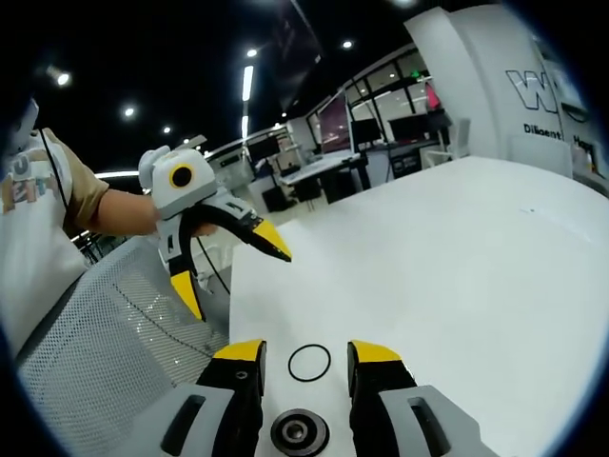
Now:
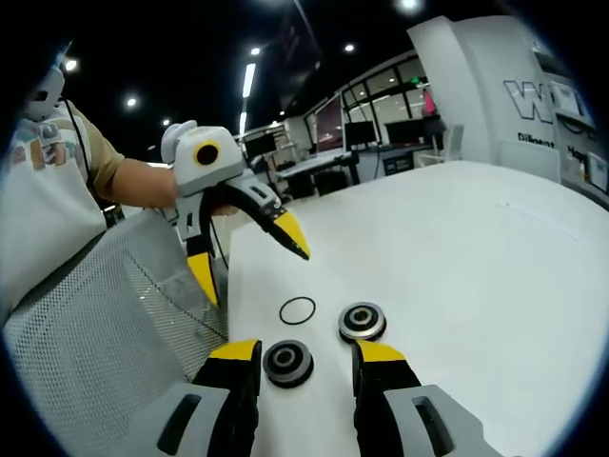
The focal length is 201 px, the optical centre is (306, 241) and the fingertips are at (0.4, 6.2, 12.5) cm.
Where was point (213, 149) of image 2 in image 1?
[187, 171]
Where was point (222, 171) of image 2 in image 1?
[197, 192]
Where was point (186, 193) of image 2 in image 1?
[165, 216]
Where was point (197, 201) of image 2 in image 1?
[176, 223]
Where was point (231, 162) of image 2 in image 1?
[205, 181]
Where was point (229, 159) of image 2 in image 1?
[203, 179]
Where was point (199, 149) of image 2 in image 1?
[174, 173]
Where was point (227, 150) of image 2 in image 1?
[200, 171]
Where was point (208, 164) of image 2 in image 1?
[184, 185]
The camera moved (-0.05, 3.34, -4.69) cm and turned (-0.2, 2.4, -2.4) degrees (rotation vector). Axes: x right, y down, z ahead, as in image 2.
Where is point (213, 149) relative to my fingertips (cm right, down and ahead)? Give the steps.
Same point in image 1: (187, 171)
Lens distortion: noticeable, but triangulation still works here
Corrected for the turn = (187, 171) rotated by (0.2, -2.4, 2.4) degrees = (178, 163)
Parallax in x = 178 - 213 = -35 px
Pixels from centre = 178 - 306 = -128 px
Depth = (focal length * move right - pixels from centre * move ahead) / parallax = (201 * (-0.05) - (-128) * (-4.69)) / (-35) = (-10.05 - 600.32) / (-35) = -610.37 / (-35) = 17.4 cm
Right of the camera: about -9.5 cm
Down from the camera: about -9.4 cm
From the fingertips = (right, down, depth) - fingertips = (-9.5, -9.4, 17.4) - (0.4, 6.2, 12.5) = (-9.9, -15.6, 4.9) cm
Between the fingers? no
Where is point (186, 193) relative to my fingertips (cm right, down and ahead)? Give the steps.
Same point in image 1: (165, 216)
Lens distortion: too large to triangulate
Depth: about 18.8 cm
Right of the camera: about -13.3 cm
Down from the camera: about -5.3 cm
From the fingertips = (right, down, depth) - fingertips = (-13.3, -5.3, 18.8) - (0.4, 6.2, 12.5) = (-13.7, -11.5, 6.3) cm
Between the fingers? no
